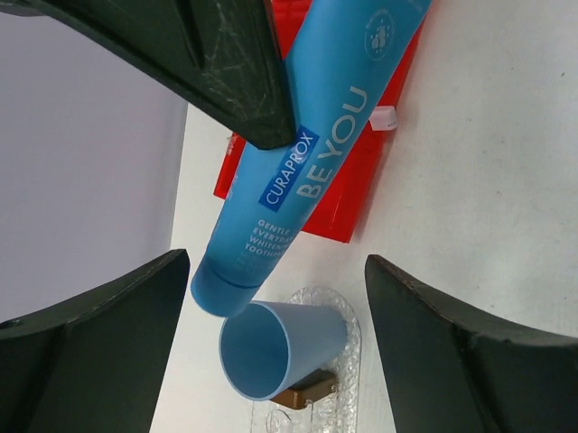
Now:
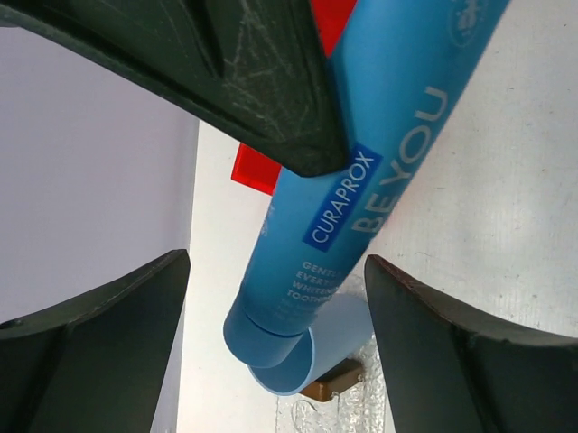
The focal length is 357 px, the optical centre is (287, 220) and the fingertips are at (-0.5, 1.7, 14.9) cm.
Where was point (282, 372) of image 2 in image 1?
[256, 372]
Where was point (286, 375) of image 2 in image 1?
[261, 377]
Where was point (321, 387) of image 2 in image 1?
[296, 395]
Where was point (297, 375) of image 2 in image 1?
[272, 378]
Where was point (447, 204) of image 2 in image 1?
[415, 221]
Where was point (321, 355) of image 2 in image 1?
[296, 363]
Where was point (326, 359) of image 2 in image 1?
[300, 367]
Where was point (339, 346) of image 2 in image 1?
[313, 356]
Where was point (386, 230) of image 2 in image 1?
[359, 245]
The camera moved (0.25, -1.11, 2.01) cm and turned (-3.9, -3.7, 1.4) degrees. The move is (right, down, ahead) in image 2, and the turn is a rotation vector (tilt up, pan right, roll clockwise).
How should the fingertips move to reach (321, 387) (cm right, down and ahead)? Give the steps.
Match in image 1: (296, 395)
Lens distortion: small
Without the rotation = (296, 395) rotated by (3.9, 3.7, -1.4) degrees = (322, 366)
Parallax in y = 366 - 387 = -21 px
Pixels from centre = 366 - 220 = 146 px
Depth = (focal length * move down - pixels from centre * move ahead) / parallax = (357 * (-1.11) - 146 * 2.01) / (-21) = (-396.27 - 293.46) / (-21) = -689.73 / (-21) = 32.8 cm
Right of the camera: about 3.2 cm
Down from the camera: about 15.5 cm
From the fingertips = (right, down, depth) - fingertips = (3.2, 15.5, 32.8) - (-0.5, 1.7, 14.9) = (3.7, 13.8, 17.9) cm
Between the fingers? no
